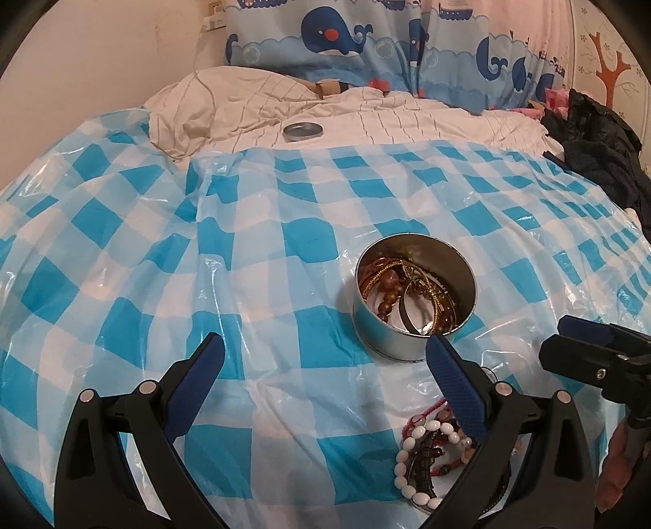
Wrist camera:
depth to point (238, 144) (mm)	544
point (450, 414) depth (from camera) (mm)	139
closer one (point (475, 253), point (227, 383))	point (227, 383)
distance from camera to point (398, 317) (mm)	202
